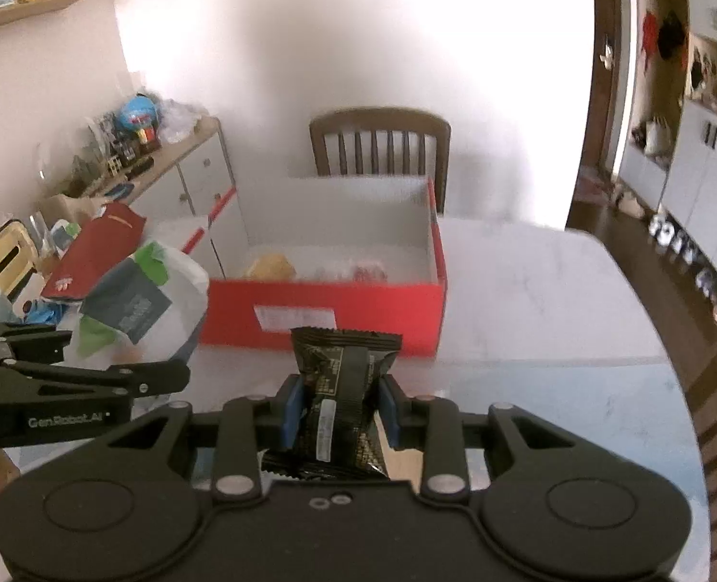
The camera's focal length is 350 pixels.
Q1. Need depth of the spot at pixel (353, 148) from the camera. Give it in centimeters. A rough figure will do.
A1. 113 centimeters

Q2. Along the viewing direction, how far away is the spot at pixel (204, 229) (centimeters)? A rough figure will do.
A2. 40 centimeters

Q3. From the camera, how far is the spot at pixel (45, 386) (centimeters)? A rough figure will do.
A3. 10 centimeters

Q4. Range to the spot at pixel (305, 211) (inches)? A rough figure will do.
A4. 19 inches

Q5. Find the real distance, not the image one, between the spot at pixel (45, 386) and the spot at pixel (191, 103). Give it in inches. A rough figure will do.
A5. 51 inches

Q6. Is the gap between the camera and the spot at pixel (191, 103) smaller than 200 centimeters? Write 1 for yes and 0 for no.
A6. 1

